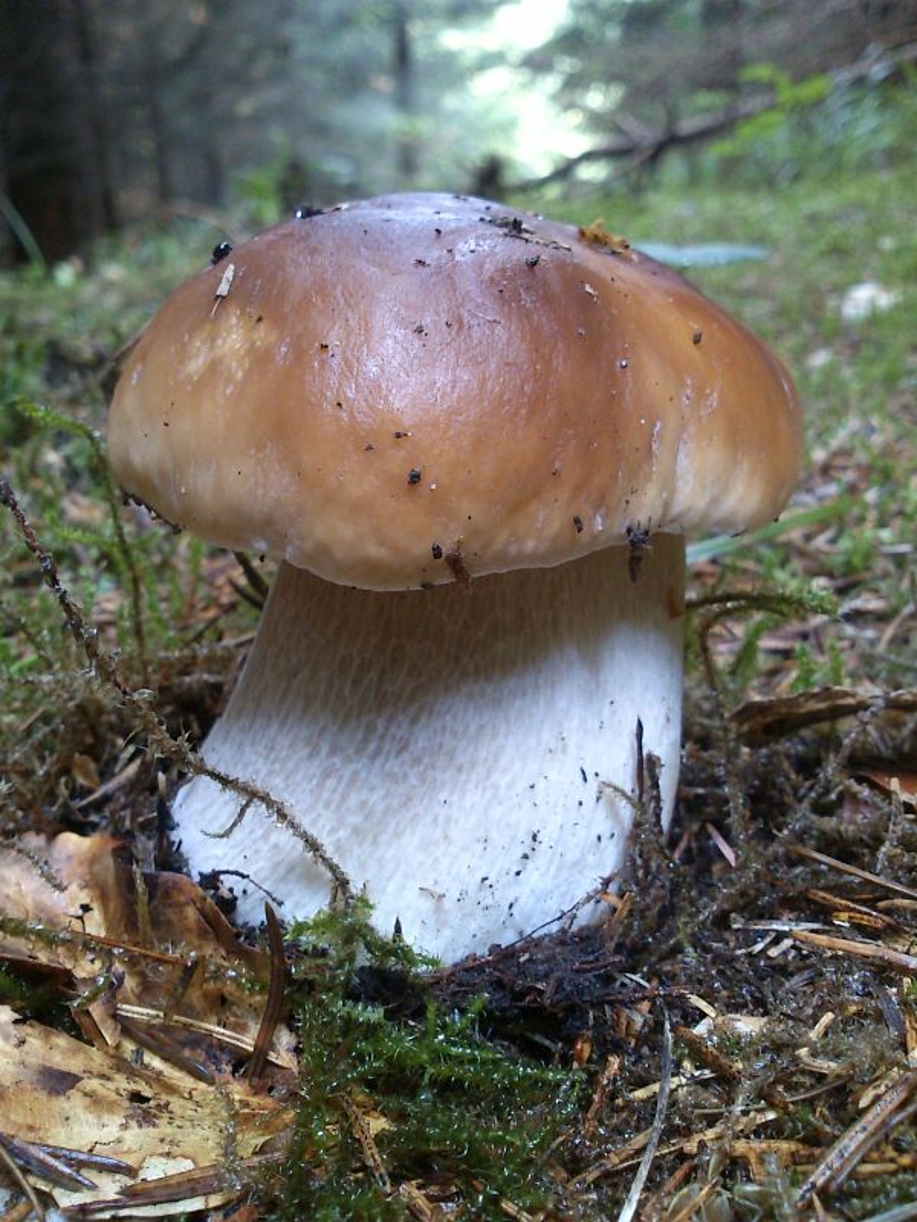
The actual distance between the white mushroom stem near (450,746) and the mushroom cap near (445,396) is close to 6 centimetres.
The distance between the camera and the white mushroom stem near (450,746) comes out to 21 centimetres.
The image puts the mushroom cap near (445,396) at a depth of 18 centimetres.
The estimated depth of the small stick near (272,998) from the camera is 20 centimetres.
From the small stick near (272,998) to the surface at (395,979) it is 2 centimetres.
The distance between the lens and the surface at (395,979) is 20 centimetres.
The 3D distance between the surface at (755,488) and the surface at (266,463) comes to 8 centimetres.
